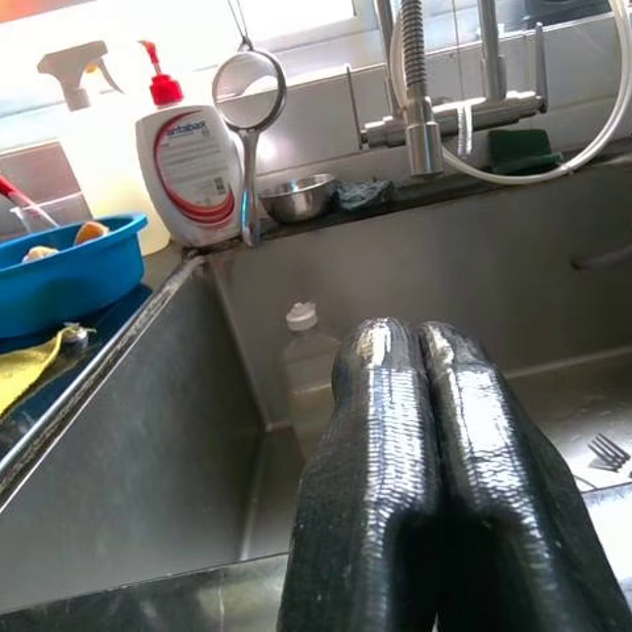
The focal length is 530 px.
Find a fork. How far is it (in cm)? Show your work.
Position in the image: (610, 453)
Edge pixels: (592, 442), (622, 465)
Span in pixels = √((622 − 592)² + (465 − 442)²) = 38 px
Actual span ≈ 3.4 cm
Distance from the camera = focal length × actual span / span in pixels = 530 × 3.4 / 38 = 47.4 cm
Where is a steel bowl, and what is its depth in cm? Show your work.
Position in the image: (296, 200)
Edge pixels: (265, 209), (335, 190)
Span in pixels = √((335 − 265)² + (209 − 190)²) = 73 px
Actual span ≈ 7.4 cm
Distance from the camera = focal length × actual span / span in pixels = 530 × 7.4 / 73 = 53.7 cm
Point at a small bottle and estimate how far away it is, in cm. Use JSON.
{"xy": [308, 356], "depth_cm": 51.3}
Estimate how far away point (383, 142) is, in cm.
53.0
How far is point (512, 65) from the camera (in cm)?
52.2
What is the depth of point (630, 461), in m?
0.47
